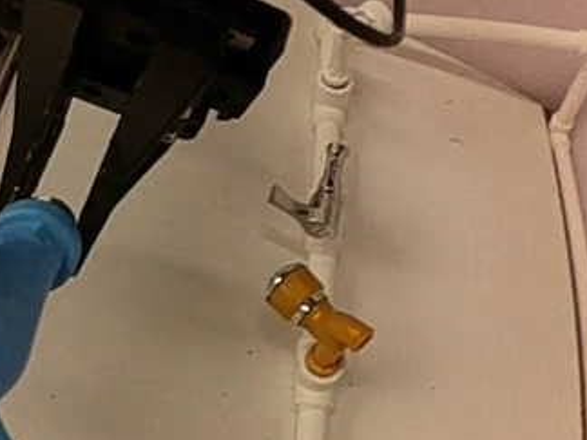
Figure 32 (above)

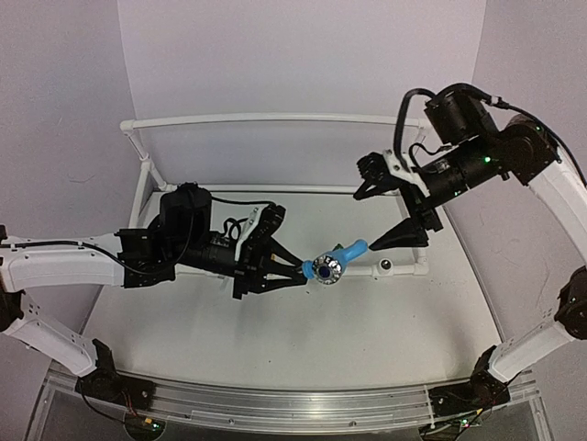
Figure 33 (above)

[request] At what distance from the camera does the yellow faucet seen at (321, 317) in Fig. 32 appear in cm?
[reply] about 42.9 cm
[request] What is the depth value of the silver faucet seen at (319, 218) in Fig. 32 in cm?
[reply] about 51.1 cm
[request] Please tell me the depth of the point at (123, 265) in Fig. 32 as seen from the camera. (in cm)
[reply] about 50.6 cm
